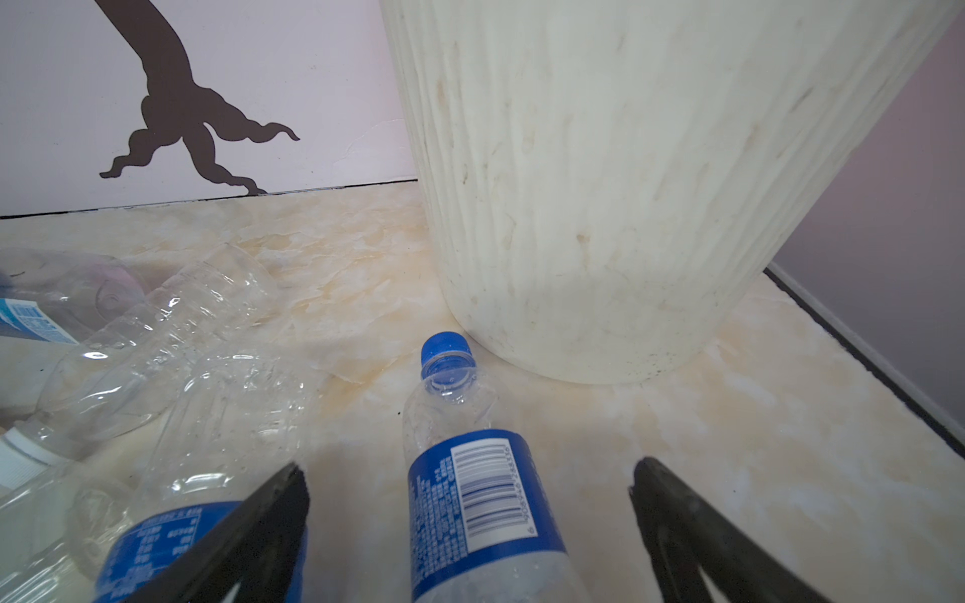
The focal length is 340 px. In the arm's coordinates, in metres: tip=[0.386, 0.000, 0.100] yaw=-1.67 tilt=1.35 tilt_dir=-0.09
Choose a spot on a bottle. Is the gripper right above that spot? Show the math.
Bottle: pixel (487, 543)
Going straight down, the gripper lands at: (478, 529)
Offset right in the image: about 0.003 m
Offset up in the image: about -0.004 m
Image right, in the arm's axes = (cos(yaw), sin(yaw)) = (cos(-1.67), sin(-1.67)) = (-0.099, -0.995)
Image up, in the arm's axes = (-sin(yaw), cos(yaw)) = (0.995, -0.099)
Move = offset right * image right + offset up * image up = 0.003 * (-0.099, -0.995) + (-0.004) * (0.995, -0.099) = (-0.004, -0.003) m
Goal = tip + move = (0.386, 0.000) + (-0.004, -0.003) = (0.382, -0.003) m
Distance to move = sqrt((-0.004)^2 + (-0.003)^2) = 0.005 m
Lined up (within 0.02 m)? 0.005 < 0.02, so yes
